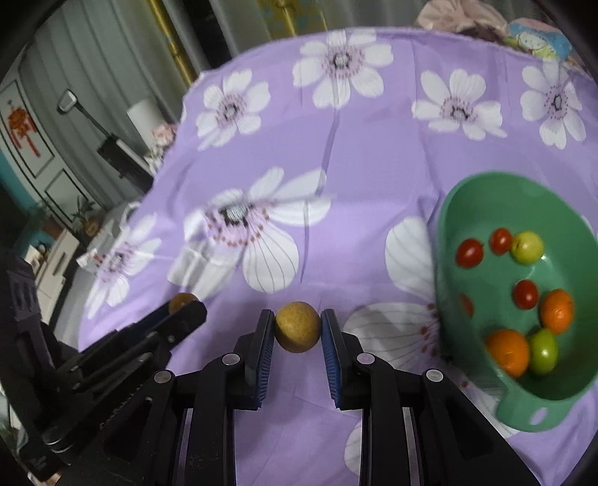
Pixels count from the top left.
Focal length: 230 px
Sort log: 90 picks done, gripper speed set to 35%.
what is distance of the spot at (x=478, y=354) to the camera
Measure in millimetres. 84 millimetres.
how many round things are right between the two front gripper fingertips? There is one round thing between the fingertips.
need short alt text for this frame A black gripper holds a small round brownish object over a purple floral cloth, beside a green bowl of small round produce.
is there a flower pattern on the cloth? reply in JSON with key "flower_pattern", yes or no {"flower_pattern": "yes"}
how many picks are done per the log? The log says 90 picks are done.
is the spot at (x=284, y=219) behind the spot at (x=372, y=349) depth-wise Yes.
